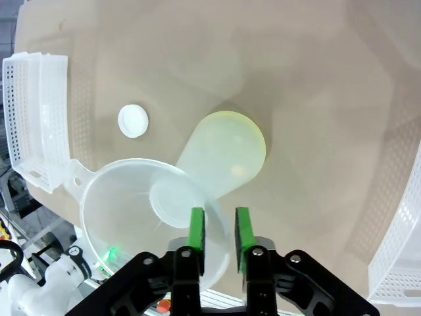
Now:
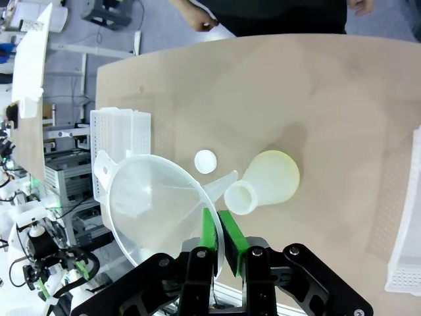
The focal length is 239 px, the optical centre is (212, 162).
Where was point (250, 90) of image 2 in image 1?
[201, 21]
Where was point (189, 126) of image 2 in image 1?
[114, 71]
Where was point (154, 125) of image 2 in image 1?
[72, 71]
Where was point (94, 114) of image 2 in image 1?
[7, 62]
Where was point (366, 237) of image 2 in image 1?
[346, 235]
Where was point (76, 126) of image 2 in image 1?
hidden
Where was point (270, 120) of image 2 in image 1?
[228, 65]
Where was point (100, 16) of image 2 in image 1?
out of view
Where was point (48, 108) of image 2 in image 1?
out of view
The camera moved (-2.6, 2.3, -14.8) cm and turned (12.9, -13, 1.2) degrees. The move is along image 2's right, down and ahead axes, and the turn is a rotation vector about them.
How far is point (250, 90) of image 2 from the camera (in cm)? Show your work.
Same point in image 1: (201, 21)
Lens distortion: too large to triangulate
Depth ≈ 46.4 cm
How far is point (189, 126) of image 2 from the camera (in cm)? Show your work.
Same point in image 1: (114, 71)
Lens distortion: too large to triangulate
Depth ≈ 55.6 cm
